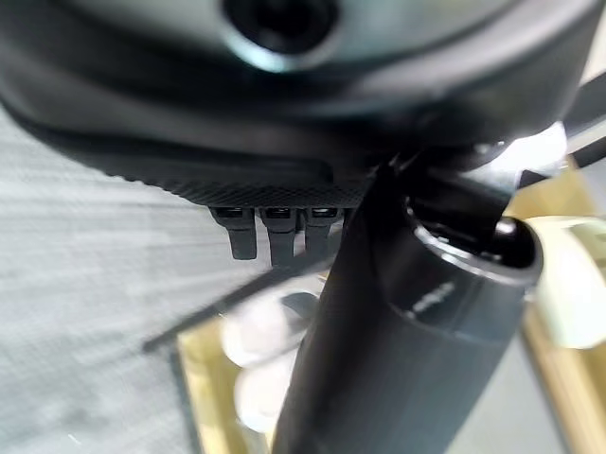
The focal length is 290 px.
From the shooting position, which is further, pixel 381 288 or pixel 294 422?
pixel 294 422

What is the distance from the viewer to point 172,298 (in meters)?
0.660

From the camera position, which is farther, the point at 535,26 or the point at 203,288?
the point at 203,288

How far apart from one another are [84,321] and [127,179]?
2.110 feet

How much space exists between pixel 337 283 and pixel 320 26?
0.048 m

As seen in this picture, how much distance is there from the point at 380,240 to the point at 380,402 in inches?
1.37

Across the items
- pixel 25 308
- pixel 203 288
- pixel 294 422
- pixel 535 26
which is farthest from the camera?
pixel 203 288

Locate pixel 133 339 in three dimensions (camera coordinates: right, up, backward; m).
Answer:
(-0.369, -0.205, -0.587)

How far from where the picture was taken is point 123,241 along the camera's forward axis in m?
0.633

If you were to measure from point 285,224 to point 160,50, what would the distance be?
109 mm

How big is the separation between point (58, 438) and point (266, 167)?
2.241 ft

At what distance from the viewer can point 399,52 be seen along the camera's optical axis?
4.3 cm

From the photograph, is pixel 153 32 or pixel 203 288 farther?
pixel 203 288

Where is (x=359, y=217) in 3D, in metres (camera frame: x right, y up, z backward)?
(0.009, 0.004, -0.062)

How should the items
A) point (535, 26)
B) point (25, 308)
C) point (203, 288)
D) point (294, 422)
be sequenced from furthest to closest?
point (203, 288), point (25, 308), point (294, 422), point (535, 26)

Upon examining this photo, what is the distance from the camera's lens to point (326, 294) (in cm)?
7.2

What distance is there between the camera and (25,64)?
4.4cm

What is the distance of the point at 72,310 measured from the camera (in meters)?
0.542

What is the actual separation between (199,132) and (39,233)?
27.88 inches

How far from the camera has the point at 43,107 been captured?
0.164 ft

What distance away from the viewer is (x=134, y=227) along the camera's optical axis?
65.6cm

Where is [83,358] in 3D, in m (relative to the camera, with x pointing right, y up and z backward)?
(-0.426, -0.222, -0.530)

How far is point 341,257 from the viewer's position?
0.218ft
